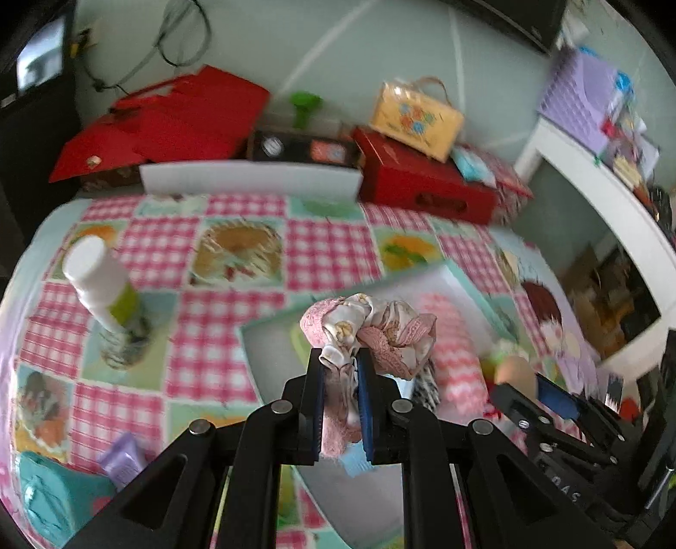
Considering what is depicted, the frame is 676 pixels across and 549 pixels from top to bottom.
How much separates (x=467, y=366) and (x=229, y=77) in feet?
2.338

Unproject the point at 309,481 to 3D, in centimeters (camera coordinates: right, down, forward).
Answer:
(-2.4, 17.5, 17.4)

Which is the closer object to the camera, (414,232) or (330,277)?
(330,277)

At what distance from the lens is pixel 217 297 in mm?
273

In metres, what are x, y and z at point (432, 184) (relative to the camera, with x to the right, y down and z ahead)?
(0.201, -0.195, 0.522)

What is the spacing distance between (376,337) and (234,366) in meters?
0.170

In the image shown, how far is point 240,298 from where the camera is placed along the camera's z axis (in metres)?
0.279

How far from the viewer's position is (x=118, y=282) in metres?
0.186

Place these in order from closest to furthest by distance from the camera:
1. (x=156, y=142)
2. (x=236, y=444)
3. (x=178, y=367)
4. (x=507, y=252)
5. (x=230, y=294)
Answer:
(x=236, y=444)
(x=178, y=367)
(x=230, y=294)
(x=156, y=142)
(x=507, y=252)

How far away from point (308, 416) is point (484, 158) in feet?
2.708

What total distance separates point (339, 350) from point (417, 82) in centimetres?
67.4

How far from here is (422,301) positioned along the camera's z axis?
0.310 meters

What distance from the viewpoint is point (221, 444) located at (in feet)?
0.201

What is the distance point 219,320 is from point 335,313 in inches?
7.30

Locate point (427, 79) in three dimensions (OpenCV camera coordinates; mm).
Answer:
(216, -481, 491)

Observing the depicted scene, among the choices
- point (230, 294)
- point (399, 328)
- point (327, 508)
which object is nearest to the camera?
point (399, 328)

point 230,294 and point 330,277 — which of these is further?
point 330,277

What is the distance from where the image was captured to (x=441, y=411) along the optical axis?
0.779 feet

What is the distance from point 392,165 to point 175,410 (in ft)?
1.730

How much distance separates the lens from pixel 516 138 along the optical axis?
67.1cm

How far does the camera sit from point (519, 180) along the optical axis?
0.645 metres

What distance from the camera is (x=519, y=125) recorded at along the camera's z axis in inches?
24.66

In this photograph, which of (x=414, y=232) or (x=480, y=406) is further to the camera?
(x=414, y=232)
